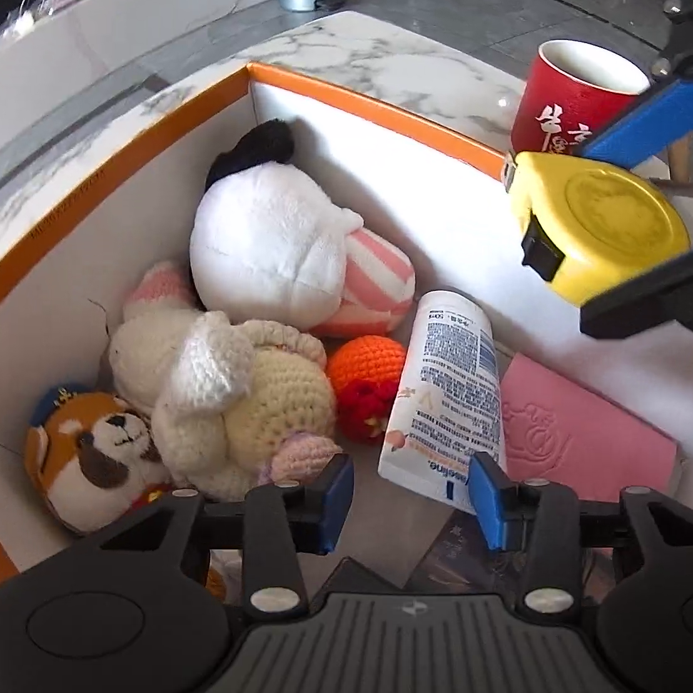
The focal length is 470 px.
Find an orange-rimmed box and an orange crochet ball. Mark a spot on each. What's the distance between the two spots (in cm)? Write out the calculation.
Orange-rimmed box: pixel (348, 98), depth ≈ 15.9 cm
Orange crochet ball: pixel (366, 361), depth ≈ 18.4 cm
Difference across the image ≈ 10.1 cm
Depth difference = 18.4 − 15.9 = 2.5 cm
Distance = √(difference across the image² + depth difference²) = √(10.1² + 2.5²) = 10.4 cm
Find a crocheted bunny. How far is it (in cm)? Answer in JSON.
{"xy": [225, 386], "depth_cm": 13.3}
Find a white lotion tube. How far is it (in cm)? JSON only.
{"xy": [450, 392], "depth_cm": 16.6}
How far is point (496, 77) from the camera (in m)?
0.372
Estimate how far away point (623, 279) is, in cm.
10.3
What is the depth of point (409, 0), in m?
1.359
